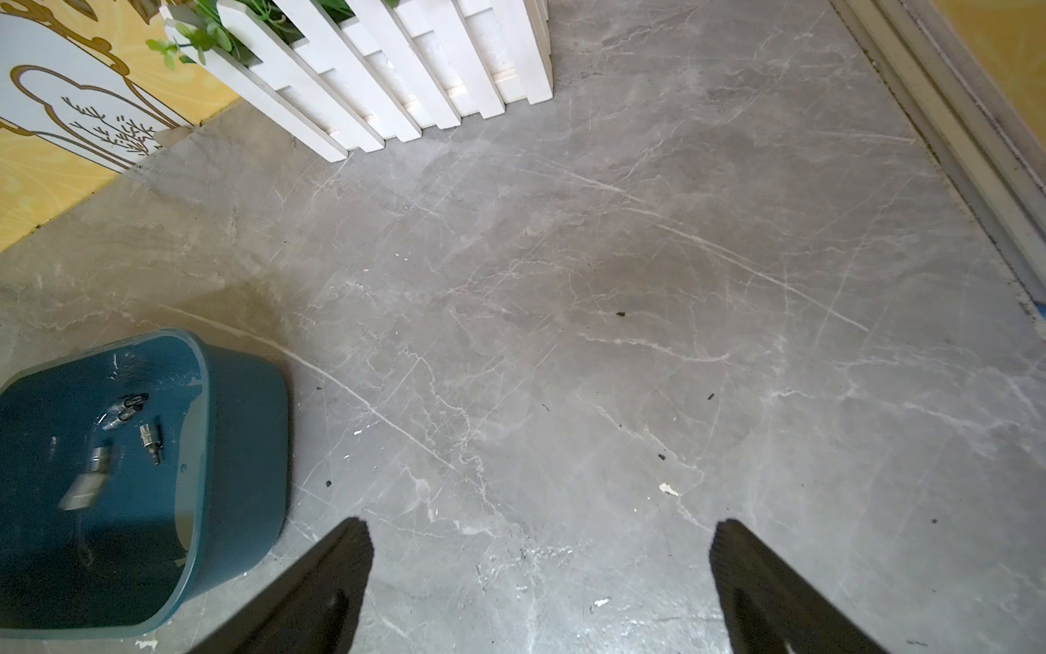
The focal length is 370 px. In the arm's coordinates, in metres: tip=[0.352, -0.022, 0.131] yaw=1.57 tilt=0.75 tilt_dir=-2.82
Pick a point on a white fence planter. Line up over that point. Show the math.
White fence planter: at (419, 64)
Spot straight below the gripper: (598, 475)
Gap right in the image ~ -0.099 m
Gap up in the image ~ 0.238 m
Image right, in the arm's axes = (cos(yaw), sin(yaw)) = (cos(1.57), sin(1.57)) = (0.001, 1.000)
Image up, in the arm's axes = (-sin(yaw), cos(yaw)) = (-1.000, 0.001)
Move = gap right * image right + gap up * image up = -0.099 * (0.001, 1.000) + 0.238 * (-1.000, 0.001) = (-0.238, -0.099) m
Goal = tip + move = (0.352, -0.022) + (-0.238, -0.099) = (0.114, -0.121) m
Length of the move = sqrt((-0.238)**2 + (-0.099)**2) = 0.258 m
Lined up before the move (within 0.02 m)? 0.258 >= 0.02, so no
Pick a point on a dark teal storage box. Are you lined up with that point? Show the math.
Dark teal storage box: at (103, 566)
Spot straight below the gripper: (598, 475)
Gap right in the image ~ -0.406 m
Gap up in the image ~ -0.080 m
Image right, in the arm's axes = (cos(yaw), sin(yaw)) = (cos(1.57), sin(1.57)) = (0.001, 1.000)
Image up, in the arm's axes = (-sin(yaw), cos(yaw)) = (-1.000, 0.001)
Move = gap right * image right + gap up * image up = -0.406 * (0.001, 1.000) + (-0.080) * (-1.000, 0.001) = (0.080, -0.406) m
Goal = tip + move = (0.352, -0.022) + (0.080, -0.406) = (0.432, -0.428) m
Length of the move = sqrt(0.080**2 + (-0.406)**2) = 0.414 m
Lined up (within 0.02 m)? 0.414 >= 0.02, so no
